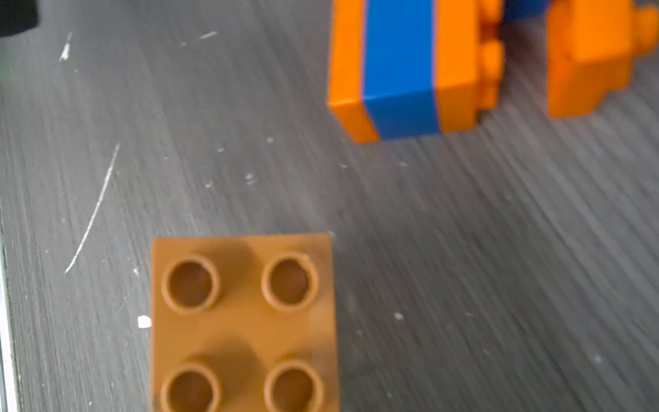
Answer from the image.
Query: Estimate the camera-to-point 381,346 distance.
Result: 5.0 inches
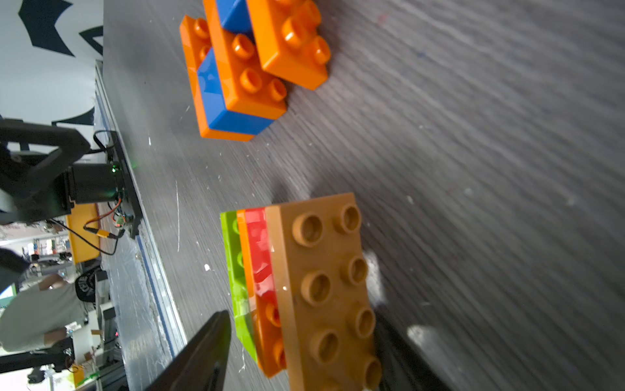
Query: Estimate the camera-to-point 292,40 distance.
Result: 3.2 inches
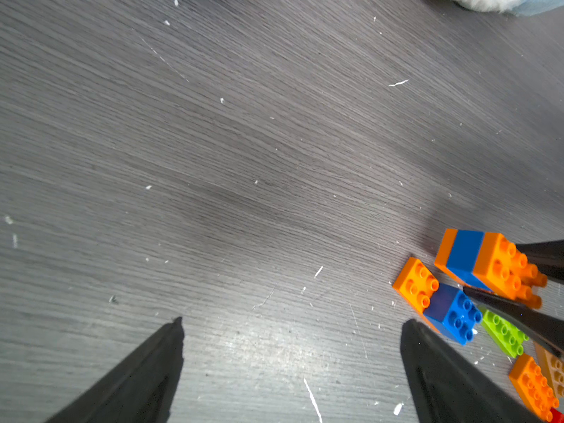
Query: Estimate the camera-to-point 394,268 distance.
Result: 8.1 inches
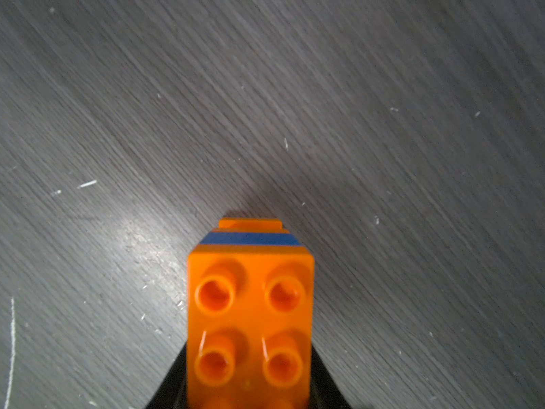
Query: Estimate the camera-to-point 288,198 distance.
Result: 4.6 inches
